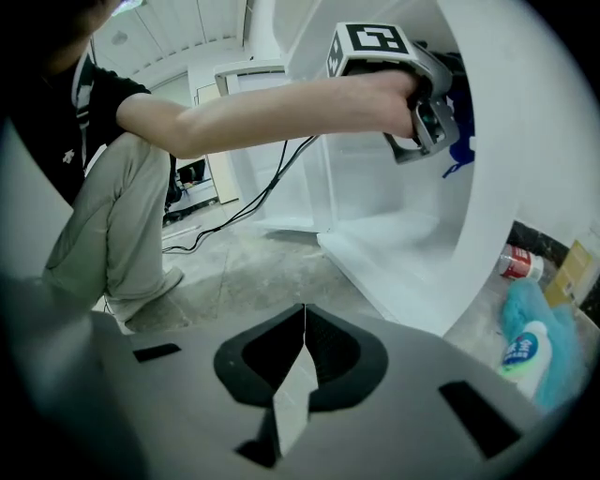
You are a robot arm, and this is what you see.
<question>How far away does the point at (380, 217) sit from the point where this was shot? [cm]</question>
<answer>In this image, the depth of the point at (380, 217) is roughly 29.5 cm.</answer>
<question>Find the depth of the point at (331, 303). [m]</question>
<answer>The range from the camera to the point at (331, 303) is 0.229 m.</answer>
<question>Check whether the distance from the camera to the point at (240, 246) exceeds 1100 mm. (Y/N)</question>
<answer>N</answer>
